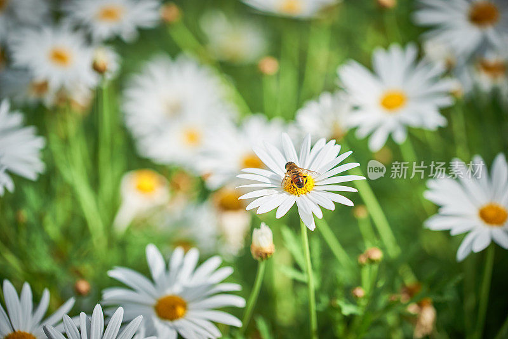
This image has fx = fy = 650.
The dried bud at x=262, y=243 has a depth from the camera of 10 inches.
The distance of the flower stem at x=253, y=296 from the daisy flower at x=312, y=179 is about 2 inches.
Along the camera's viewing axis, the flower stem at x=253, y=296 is 10 inches out.
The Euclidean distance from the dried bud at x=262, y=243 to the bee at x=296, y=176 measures 1 inch.
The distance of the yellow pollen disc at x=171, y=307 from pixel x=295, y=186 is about 3 inches.
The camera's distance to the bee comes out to 10 inches.
